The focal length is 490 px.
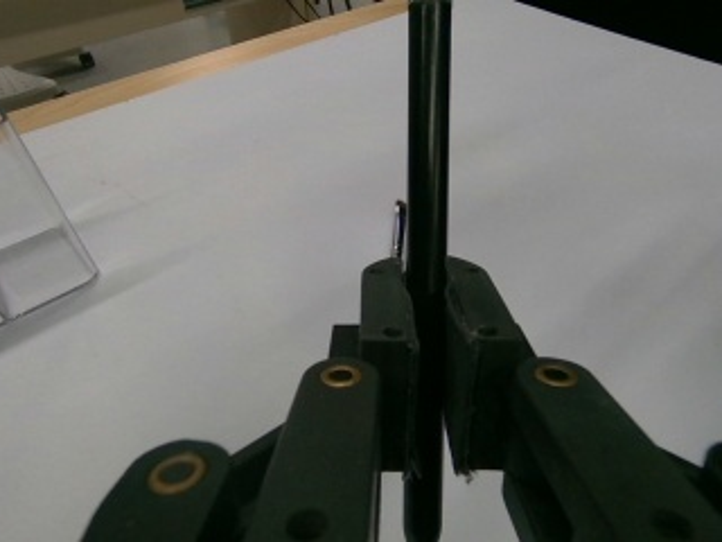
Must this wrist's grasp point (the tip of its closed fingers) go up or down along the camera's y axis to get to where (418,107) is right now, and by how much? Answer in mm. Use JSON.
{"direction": "up", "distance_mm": 33}

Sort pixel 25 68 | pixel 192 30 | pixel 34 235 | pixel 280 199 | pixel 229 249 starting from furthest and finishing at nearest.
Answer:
pixel 192 30 → pixel 25 68 → pixel 280 199 → pixel 229 249 → pixel 34 235

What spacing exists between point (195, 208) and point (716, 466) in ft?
0.90

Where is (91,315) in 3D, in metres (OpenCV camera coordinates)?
(-0.126, 0.021, 0.231)

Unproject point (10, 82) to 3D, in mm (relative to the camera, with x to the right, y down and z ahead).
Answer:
(-1106, -595, 1555)

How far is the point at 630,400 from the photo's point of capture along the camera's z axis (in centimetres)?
18.8

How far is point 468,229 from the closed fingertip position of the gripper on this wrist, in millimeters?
159

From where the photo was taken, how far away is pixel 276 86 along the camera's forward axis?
39.0 cm

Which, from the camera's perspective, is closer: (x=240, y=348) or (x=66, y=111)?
(x=240, y=348)

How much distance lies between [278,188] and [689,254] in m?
0.22

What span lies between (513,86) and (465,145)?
0.317 feet

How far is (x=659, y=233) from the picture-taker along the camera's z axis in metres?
0.25

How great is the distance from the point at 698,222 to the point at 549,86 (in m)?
0.17

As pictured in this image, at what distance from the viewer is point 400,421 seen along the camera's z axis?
7.3cm

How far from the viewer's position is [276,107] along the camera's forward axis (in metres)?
0.37

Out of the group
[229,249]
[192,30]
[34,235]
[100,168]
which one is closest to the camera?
[34,235]

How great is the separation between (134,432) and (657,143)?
13.37 inches

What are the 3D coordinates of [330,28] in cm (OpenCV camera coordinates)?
(-3.3, -26.3, 53.1)

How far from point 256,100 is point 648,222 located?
0.28m

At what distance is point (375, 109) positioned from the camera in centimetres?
35.8

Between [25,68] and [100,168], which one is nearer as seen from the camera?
[100,168]

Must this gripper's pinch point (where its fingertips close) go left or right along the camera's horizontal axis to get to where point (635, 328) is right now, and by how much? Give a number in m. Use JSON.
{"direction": "right", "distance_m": 0.109}

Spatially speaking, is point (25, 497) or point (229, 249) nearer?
point (25, 497)

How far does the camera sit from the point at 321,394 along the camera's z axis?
0.213ft

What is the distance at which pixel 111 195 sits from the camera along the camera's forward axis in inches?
11.65

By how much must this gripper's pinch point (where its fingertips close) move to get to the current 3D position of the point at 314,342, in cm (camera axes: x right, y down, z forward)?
(-3.2, 2.4, 10.1)

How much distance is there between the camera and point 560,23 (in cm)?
46.4
